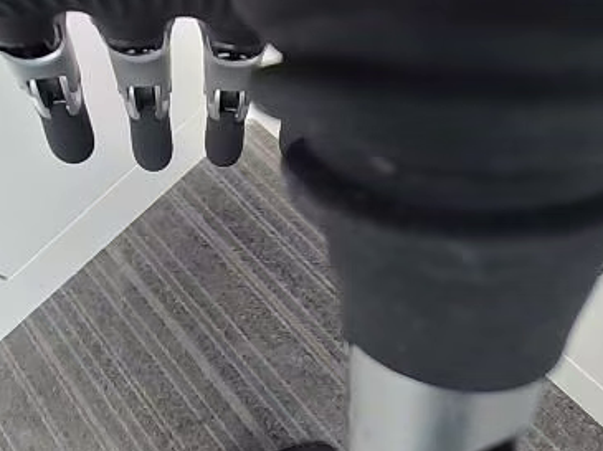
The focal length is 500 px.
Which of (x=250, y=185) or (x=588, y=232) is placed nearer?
(x=588, y=232)

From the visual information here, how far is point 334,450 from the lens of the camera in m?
0.559

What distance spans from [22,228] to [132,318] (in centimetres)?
18.2

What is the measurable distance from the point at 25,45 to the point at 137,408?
22.72 inches

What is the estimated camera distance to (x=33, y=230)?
0.547 m

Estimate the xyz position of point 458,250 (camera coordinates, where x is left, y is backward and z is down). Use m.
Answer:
(-0.017, -0.056, 0.003)

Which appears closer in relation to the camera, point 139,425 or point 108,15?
point 108,15

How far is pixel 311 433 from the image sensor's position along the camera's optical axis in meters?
0.573

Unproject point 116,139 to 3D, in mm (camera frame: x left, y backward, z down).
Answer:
(203, -530, -94)

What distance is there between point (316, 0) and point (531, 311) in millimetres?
43

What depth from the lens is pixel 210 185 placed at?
0.661 m

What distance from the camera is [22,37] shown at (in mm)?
113

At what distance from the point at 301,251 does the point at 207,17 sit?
54.5 centimetres

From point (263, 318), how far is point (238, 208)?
14.3 cm

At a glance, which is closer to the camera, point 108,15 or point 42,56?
point 108,15

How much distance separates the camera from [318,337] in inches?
23.41

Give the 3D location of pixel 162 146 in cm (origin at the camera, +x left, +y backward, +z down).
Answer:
(5.6, -19.4, -3.2)

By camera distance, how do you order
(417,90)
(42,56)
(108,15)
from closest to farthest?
(417,90) → (108,15) → (42,56)

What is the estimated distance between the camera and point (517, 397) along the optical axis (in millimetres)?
72

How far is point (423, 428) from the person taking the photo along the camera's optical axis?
0.071 m

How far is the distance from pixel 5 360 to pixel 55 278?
0.432 ft

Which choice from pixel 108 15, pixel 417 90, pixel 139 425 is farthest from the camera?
pixel 139 425

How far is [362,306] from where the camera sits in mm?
68
